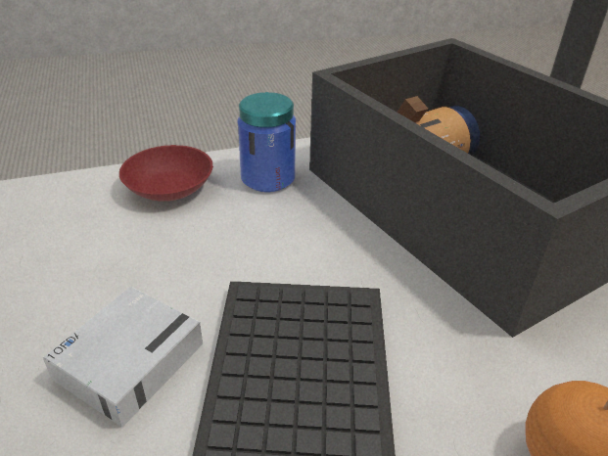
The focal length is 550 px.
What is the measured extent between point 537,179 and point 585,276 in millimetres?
172

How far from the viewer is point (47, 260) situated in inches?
20.17

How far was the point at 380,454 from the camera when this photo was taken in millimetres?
350

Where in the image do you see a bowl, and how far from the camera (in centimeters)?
(166,172), 63.1 centimeters

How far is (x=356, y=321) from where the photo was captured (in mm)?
439

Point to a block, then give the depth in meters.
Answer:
[412,109], 0.575 meters

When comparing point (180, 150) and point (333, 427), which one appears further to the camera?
point (180, 150)

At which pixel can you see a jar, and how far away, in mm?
(266, 141), 565 mm

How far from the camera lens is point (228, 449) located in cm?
35.2

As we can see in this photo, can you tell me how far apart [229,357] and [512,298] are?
22.5 cm

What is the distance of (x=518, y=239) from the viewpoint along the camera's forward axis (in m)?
0.413

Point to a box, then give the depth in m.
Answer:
(124, 354), 0.394 m

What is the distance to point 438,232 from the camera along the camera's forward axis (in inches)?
19.22

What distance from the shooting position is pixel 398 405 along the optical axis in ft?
1.308

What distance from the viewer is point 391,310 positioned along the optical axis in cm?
47.2

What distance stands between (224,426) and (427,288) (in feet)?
0.735

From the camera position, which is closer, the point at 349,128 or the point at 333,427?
the point at 333,427

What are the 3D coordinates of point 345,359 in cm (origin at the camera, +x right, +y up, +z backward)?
(3.0, -9.8, -40.9)

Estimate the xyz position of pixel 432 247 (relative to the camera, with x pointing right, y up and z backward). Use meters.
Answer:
(0.116, -0.017, -0.502)

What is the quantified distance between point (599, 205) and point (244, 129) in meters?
0.330
